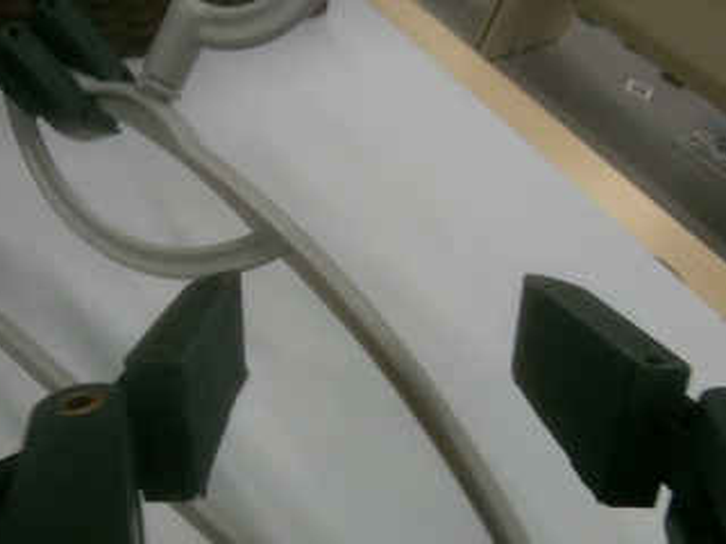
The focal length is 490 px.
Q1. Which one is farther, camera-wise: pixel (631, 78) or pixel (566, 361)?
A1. pixel (631, 78)

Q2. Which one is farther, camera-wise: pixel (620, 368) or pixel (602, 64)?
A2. pixel (602, 64)

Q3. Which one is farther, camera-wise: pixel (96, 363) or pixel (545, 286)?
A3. pixel (96, 363)

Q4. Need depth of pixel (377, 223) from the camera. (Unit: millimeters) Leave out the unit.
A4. 325

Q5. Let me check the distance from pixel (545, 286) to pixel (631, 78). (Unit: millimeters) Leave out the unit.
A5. 2311

